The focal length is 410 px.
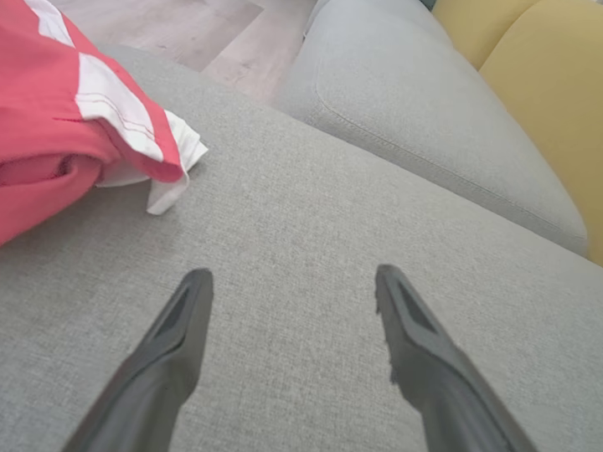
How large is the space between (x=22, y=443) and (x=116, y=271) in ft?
0.262

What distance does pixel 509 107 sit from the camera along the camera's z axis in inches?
47.12

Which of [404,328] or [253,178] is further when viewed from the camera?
[253,178]

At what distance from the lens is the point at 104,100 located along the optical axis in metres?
0.175

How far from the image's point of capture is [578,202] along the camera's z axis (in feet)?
2.629

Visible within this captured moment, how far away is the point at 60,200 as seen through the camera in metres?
0.160

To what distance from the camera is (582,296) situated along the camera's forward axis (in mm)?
370

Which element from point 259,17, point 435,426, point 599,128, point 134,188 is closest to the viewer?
point 435,426

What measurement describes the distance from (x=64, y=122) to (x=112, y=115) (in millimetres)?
21

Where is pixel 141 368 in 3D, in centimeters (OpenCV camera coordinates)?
(-2.9, 2.6, 7.1)

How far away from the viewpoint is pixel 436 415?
7.0 centimetres

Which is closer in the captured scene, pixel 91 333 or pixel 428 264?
pixel 91 333

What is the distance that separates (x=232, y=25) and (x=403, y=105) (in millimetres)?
1356

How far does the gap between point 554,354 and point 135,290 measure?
0.276m

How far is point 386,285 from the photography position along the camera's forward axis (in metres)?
0.098

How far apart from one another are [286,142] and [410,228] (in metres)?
0.129

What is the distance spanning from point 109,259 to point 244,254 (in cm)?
7.1

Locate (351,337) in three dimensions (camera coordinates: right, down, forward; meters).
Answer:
(0.027, 0.060, 0.219)

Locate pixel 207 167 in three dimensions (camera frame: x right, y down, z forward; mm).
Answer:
(-64, -39, 278)

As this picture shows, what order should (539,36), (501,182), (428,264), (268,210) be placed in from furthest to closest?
(539,36) → (501,182) → (428,264) → (268,210)

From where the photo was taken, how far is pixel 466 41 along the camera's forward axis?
5.509 ft

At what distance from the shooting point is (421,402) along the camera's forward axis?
0.252 feet

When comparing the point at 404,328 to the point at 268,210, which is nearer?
the point at 404,328
